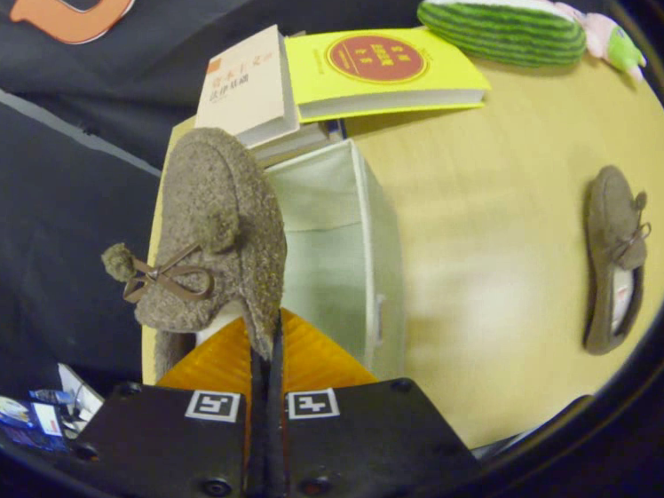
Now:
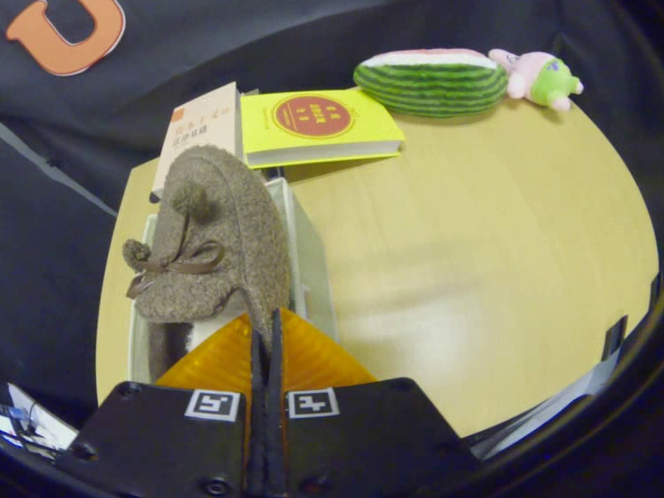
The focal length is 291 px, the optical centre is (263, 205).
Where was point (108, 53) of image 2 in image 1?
[126, 13]
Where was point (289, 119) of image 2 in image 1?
[348, 61]
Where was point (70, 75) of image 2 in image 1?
[89, 42]
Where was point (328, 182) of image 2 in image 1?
[401, 135]
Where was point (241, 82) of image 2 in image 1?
[283, 24]
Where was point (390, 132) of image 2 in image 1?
[471, 79]
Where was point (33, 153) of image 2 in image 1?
[67, 125]
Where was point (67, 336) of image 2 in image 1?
[120, 308]
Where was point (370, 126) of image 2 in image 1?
[447, 71]
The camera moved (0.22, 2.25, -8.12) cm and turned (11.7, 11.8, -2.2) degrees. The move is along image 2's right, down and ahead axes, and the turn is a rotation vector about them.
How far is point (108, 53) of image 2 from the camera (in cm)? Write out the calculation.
Same point in image 1: (126, 13)
Lens distortion: too large to triangulate
Estimated depth ≈ 55.2 cm
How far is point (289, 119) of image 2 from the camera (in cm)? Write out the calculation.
Same point in image 1: (348, 61)
Lens distortion: too large to triangulate
Estimated depth ≈ 48.1 cm
